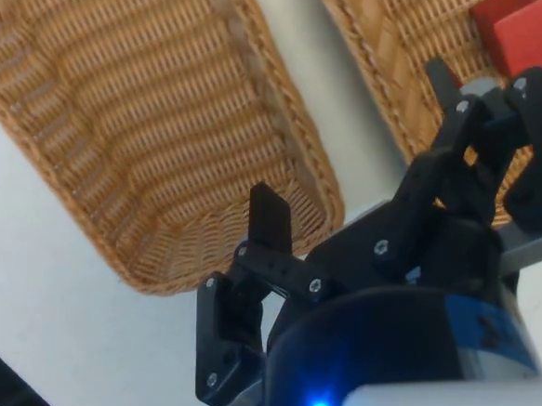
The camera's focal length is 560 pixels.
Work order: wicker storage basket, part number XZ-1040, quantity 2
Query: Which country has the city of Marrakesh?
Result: Marrakesh is in Morocco.
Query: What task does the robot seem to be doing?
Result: Possibly moving items between containers
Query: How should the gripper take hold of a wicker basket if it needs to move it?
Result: Grip the rim gently
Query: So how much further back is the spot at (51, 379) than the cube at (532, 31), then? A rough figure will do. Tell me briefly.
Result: 28 cm more distance.
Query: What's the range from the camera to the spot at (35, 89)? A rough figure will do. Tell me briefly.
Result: 43 cm, roughly.
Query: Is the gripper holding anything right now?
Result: No, nothing visible
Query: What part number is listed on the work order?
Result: XZ-1040
